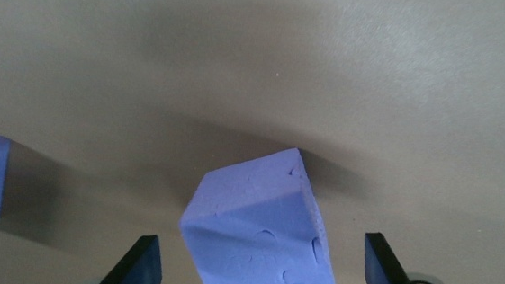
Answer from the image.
camera to the purple block at (x=3, y=144) distance pls
Answer in mm. Just the number.
212

how much distance between gripper fingers and the small matte purple foam cube at (x=253, y=227)
Answer in mm. Just the number.
16

is the purple block at (x=3, y=144) left of the jaws
Yep

How far should the fingers shift up or down, in the wrist frame, to be in line with the purple block at (x=3, y=144) in mm?
34 up

